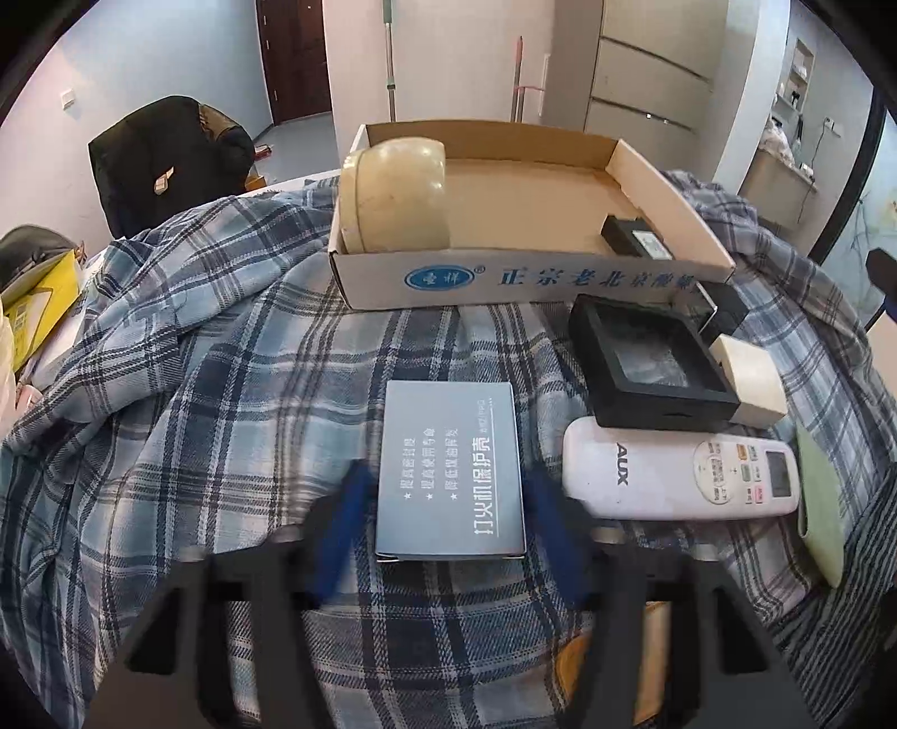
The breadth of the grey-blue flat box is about 46 millimetres.
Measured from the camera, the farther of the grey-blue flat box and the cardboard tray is the cardboard tray.
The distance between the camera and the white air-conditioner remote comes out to 108 millimetres.
